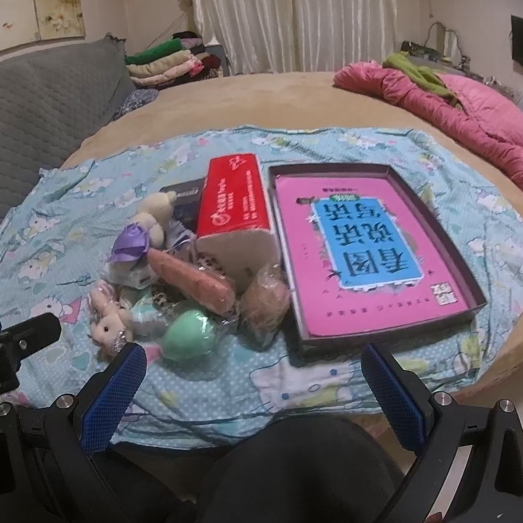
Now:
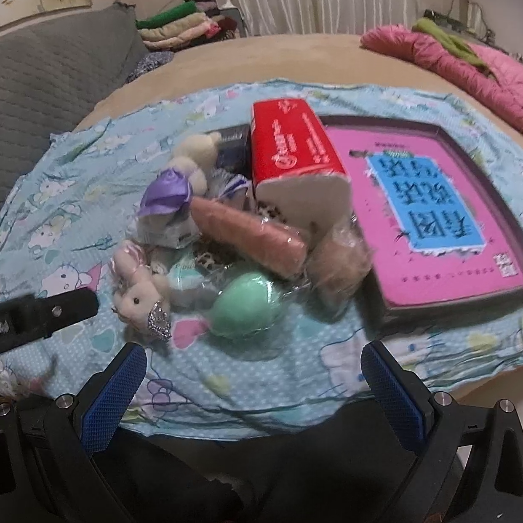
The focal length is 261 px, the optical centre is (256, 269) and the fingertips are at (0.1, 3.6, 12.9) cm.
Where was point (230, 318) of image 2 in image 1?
[176, 345]
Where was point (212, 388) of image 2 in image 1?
[164, 402]
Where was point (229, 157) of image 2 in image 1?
[188, 209]
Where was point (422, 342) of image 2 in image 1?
[344, 368]
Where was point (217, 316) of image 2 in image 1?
[166, 343]
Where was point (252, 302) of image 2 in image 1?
[191, 332]
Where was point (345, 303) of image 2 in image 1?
[271, 335]
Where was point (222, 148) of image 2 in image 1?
[180, 203]
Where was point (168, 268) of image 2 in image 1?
[132, 304]
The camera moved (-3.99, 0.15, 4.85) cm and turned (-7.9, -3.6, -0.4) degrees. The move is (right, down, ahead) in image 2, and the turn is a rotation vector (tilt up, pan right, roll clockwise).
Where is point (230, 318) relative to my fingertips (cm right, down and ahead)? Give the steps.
Same point in image 1: (176, 345)
Lens distortion: too large to triangulate
Depth by eye ≈ 17.9 cm
Right of the camera = (x - centre x) * depth / focal length = (230 - 256) * 17.9 / 261 = -1.8 cm
Down from the camera = (y - centre y) * depth / focal length = (318 - 269) * 17.9 / 261 = 3.4 cm
Offset = (right, down, depth) - fingertips = (-1.8, 3.4, 17.9) - (0.1, 3.6, 12.9) = (-1.9, -0.2, 5.0) cm
Is that point where the fingertips would close? no
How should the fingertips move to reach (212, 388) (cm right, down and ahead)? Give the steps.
Same point in image 1: (164, 402)
Lens distortion: too large to triangulate
Depth by eye ≈ 18.9 cm
Right of the camera ≈ -3.5 cm
Down from the camera ≈ 9.4 cm
Offset = (right, down, depth) - fingertips = (-3.5, 9.4, 18.9) - (0.1, 3.6, 12.9) = (-3.6, 5.8, 6.0) cm
Is that point where the fingertips would close? no
